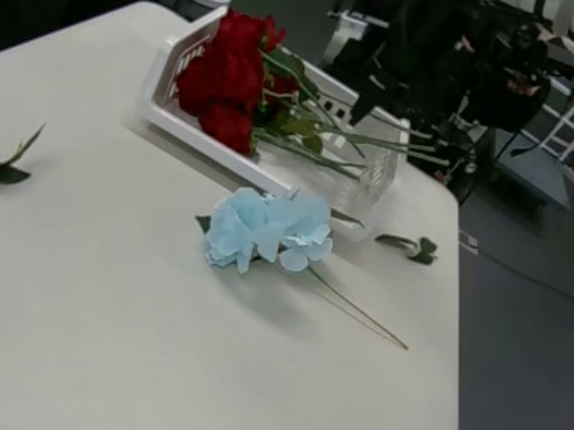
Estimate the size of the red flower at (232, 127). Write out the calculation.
Physical size ≈ 7.6 cm
Edge pixels: (205, 110), (251, 139)
Apparent size = √((251 − 205)² + (139 − 110)²) = 54 px
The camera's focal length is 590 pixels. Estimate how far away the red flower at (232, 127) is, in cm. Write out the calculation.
Distance = focal length × physical size ÷ apparent size = 590 × 7.6 ÷ 54 = 83.0 cm
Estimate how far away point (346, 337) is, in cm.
69.4
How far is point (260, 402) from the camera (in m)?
0.563
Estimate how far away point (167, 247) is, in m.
0.656
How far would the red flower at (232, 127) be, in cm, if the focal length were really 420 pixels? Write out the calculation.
Distance = focal length × physical size ÷ apparent size = 420 × 7.6 ÷ 54 = 59.1 cm
